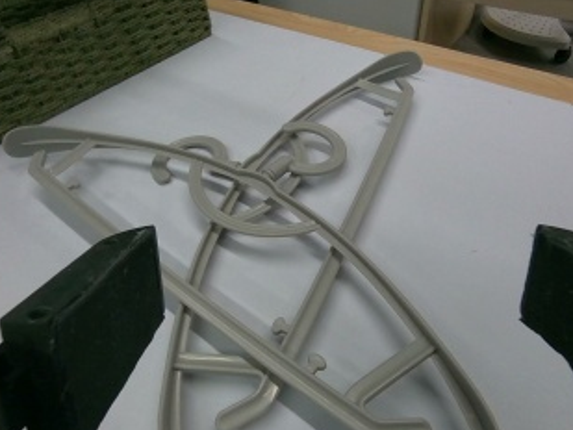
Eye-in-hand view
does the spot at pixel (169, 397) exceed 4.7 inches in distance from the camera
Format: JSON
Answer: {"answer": true}
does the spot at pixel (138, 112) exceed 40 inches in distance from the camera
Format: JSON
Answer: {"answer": false}
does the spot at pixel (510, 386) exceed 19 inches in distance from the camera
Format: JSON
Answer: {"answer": false}
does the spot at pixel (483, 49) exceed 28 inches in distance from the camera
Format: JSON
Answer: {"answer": true}
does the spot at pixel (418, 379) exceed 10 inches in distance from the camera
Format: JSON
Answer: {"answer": false}
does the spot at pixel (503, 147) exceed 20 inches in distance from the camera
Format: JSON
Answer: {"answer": false}
